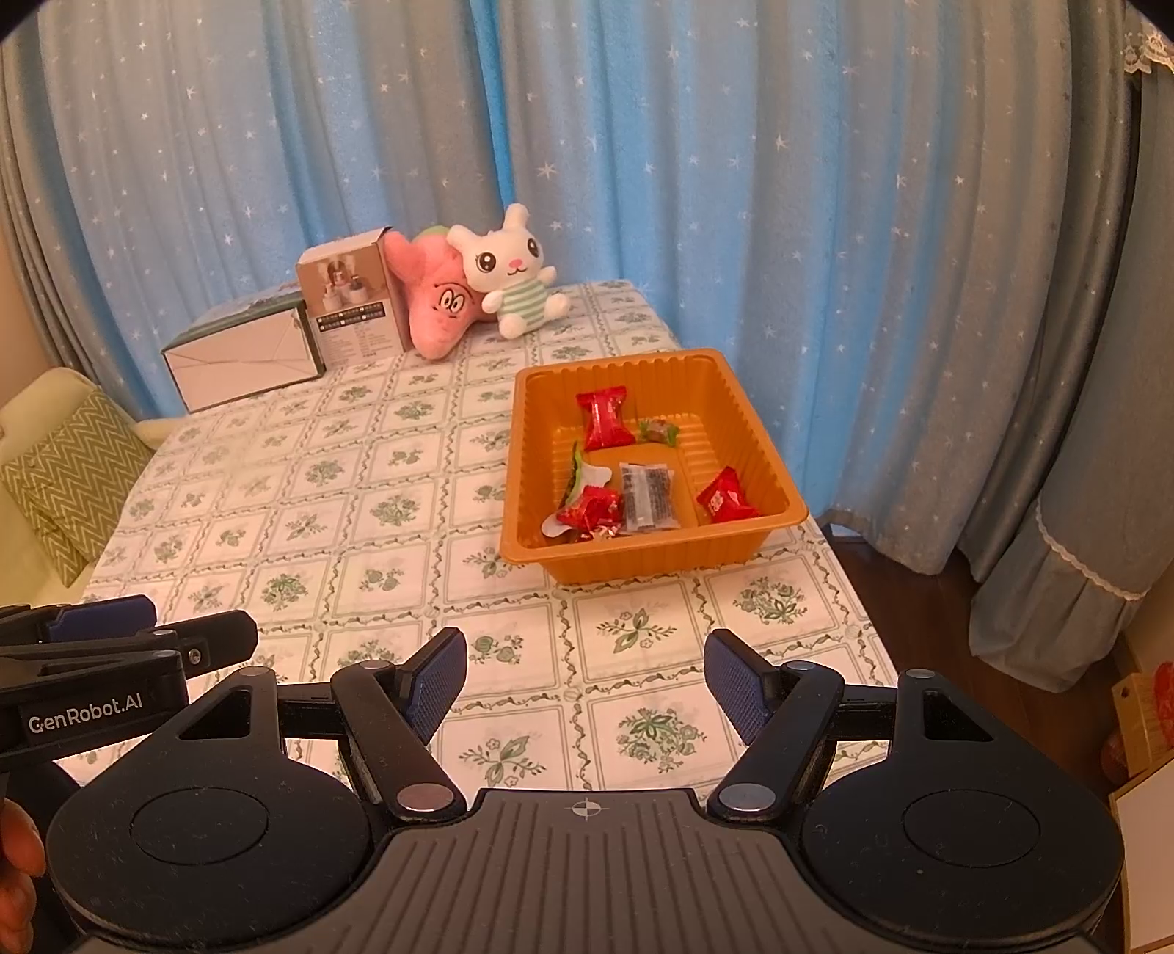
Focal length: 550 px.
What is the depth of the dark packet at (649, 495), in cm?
47.0
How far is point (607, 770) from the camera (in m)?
0.314
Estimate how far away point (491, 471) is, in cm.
54.9
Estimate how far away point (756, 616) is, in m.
0.387
